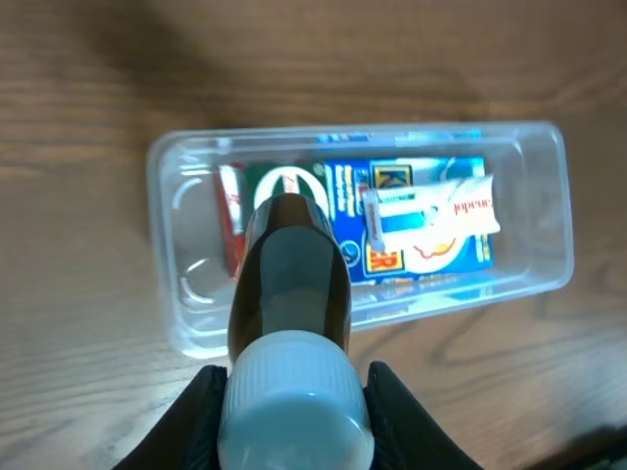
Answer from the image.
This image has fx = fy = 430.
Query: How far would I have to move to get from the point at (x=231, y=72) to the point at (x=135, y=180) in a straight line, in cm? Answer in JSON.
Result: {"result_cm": 12.0}
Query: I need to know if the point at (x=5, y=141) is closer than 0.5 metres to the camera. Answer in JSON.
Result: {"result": true}
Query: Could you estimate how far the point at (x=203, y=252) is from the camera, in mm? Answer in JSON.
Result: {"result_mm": 335}
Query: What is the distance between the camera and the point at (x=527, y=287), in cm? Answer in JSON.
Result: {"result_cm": 34.0}
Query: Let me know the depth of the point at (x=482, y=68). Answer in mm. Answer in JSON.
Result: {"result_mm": 447}
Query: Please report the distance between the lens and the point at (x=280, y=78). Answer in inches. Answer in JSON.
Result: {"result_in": 14.3}
